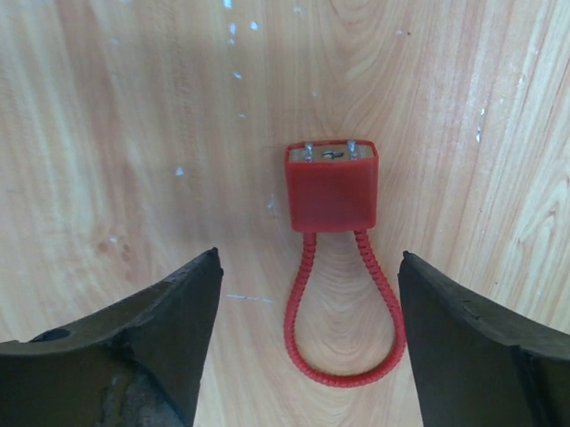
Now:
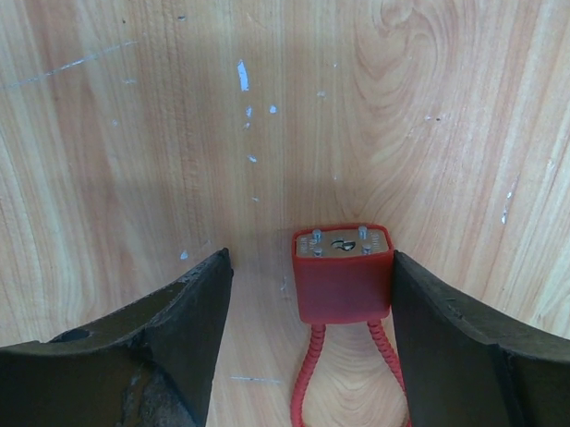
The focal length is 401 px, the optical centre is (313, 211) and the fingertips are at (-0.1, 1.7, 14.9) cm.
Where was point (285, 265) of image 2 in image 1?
[272, 182]
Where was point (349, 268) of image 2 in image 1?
[338, 174]
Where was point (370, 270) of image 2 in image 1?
[358, 176]
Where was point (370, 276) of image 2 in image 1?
[358, 183]
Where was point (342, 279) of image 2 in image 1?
[332, 185]
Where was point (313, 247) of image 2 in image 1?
[304, 156]
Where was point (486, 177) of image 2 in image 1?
[458, 94]
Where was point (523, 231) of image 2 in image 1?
[498, 150]
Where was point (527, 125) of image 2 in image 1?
[497, 38]
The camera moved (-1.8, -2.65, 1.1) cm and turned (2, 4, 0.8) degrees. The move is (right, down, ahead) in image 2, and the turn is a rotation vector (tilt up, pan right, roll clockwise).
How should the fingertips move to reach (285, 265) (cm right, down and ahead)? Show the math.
In image 1: (272, 182)
Lens distortion: small
With the camera's turn undone = (272, 182) rotated by (-2, -4, -0.8) degrees = (243, 197)
Disparity in y = 197 - 265 = -68 px
Pixels from centre = 197 - 211 = -14 px
Depth = (focal length * move down - pixels from centre * move ahead) / disparity = (401 * (-2.65) - (-14) * 1.1) / (-68) = (-1062.65 - (-15.4)) / (-68) = -1047.25 / (-68) = 15.4 cm
Right of the camera = (x - centre x) * depth / focal length = (285 - 313) * 15.4 / 401 = -1.1 cm
Down from the camera = (y - centre y) * depth / focal length = (265 - 211) * 15.4 / 401 = 2.1 cm
Offset = (right, down, depth) - fingertips = (-1.1, 2.1, 15.4) - (-0.1, 1.7, 14.9) = (-1.0, 0.4, 0.5) cm
Between the fingers? yes
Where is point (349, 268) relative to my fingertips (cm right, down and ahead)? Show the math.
In image 1: (338, 174)
Lens distortion: small
With the camera's turn undone = (338, 174) rotated by (-2, -4, -0.8) degrees = (310, 188)
Disparity in y = 188 - 268 = -80 px
Pixels from centre = 188 - 211 = -23 px
Depth = (focal length * move down - pixels from centre * move ahead) / disparity = (401 * (-2.65) - (-23) * 1.1) / (-80) = (-1062.65 - (-25.3)) / (-80) = -1037.35 / (-80) = 13.0 cm
Right of the camera = (x - centre x) * depth / focal length = (349 - 313) * 13.0 / 401 = 1.2 cm
Down from the camera = (y - centre y) * depth / focal length = (268 - 211) * 13.0 / 401 = 1.8 cm
Offset = (right, down, depth) - fingertips = (1.2, 1.8, 13.0) - (-0.1, 1.7, 14.9) = (1.3, 0.1, -1.9) cm
Between the fingers? maybe
